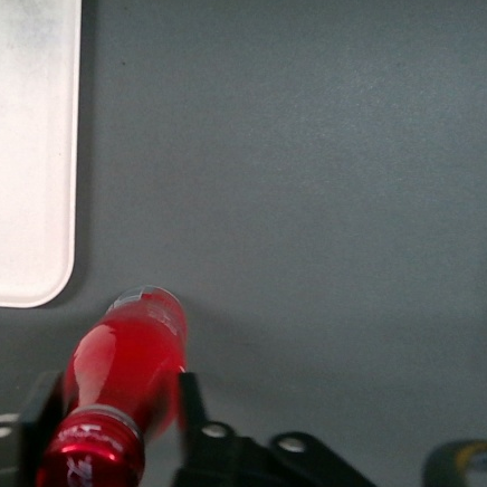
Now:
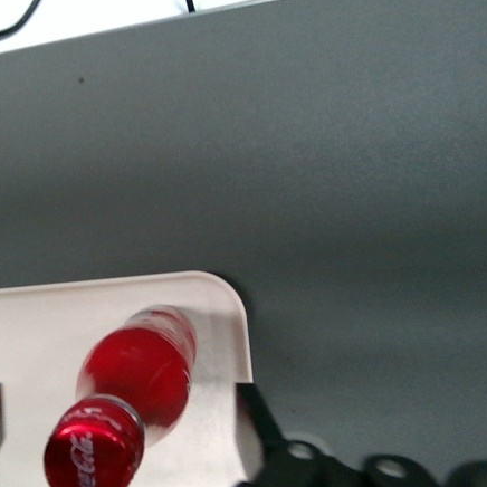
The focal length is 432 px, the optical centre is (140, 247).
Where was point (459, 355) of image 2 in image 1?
[293, 16]
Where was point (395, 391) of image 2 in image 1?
[226, 48]
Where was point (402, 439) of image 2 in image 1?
[225, 97]
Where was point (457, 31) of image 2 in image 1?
out of view
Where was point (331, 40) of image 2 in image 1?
out of view
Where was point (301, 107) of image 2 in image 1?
out of view
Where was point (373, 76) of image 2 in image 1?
out of view
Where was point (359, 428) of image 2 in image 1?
[184, 83]
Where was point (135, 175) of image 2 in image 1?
out of view
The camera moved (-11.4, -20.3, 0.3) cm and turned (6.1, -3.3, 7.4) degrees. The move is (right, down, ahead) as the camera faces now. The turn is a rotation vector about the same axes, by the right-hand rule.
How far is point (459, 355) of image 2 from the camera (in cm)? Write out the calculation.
In image 1: (293, 16)
Lens distortion: small
With the camera's turn undone = (293, 16) rotated by (-6.1, 3.3, -7.4) degrees = (285, 50)
Shift in y = 50 - 355 = -305 px
Pixels from centre = 50 - 247 = -197 px
Depth = (focal length · move down - pixels from centre · move ahead) / shift = (432 · (-20.3) - (-197) · 0.3) / (-305) = (-8769.6 - (-59.1)) / (-305) = -8710.5 / (-305) = 28.6 cm
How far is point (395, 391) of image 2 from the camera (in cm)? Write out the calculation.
In image 1: (226, 48)
Lens distortion: small
With the camera's turn undone = (226, 48) rotated by (-6.1, 3.3, -7.4) degrees = (225, 89)
Shift in y = 89 - 391 = -302 px
Pixels from centre = 89 - 247 = -158 px
Depth = (focal length · move down - pixels from centre · move ahead) / shift = (432 · (-20.3) - (-158) · 0.3) / (-302) = (-8769.6 - (-47.4)) / (-302) = -8722.2 / (-302) = 28.9 cm
